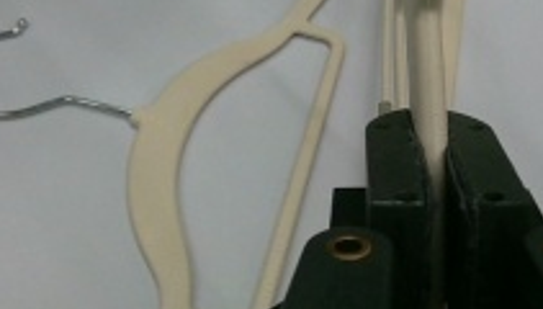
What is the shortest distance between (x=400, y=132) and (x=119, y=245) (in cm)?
13.7

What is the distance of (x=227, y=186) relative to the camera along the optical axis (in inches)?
8.89

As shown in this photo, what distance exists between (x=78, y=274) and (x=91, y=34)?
4.45 inches

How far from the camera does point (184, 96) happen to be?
9.70 inches

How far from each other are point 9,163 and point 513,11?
257 mm

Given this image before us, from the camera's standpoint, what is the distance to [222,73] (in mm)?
255

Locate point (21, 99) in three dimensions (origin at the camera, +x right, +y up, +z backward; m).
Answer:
(-0.098, 0.023, -0.243)

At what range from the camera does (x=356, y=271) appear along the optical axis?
67 mm

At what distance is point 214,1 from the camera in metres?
0.284

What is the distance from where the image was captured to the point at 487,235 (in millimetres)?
72

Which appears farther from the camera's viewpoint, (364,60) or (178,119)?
(364,60)

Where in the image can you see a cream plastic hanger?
(425, 57)

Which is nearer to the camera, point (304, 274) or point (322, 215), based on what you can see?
point (304, 274)

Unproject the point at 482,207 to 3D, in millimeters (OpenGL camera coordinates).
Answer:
(28, -7, -72)

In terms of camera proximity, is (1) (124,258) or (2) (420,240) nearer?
(2) (420,240)

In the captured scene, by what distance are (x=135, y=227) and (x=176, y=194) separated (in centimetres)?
1.9

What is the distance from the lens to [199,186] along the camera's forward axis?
8.86 inches

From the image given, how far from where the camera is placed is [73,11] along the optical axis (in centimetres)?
27.3
